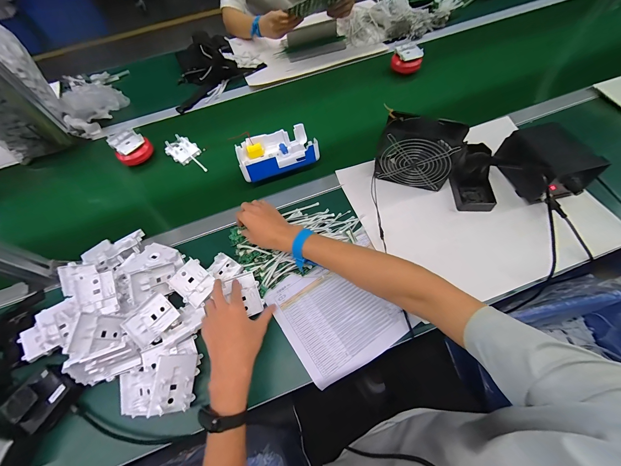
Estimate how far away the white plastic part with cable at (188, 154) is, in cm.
69.9
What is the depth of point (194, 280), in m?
0.50
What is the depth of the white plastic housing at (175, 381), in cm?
42.0
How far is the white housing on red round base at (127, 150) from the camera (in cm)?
70.0
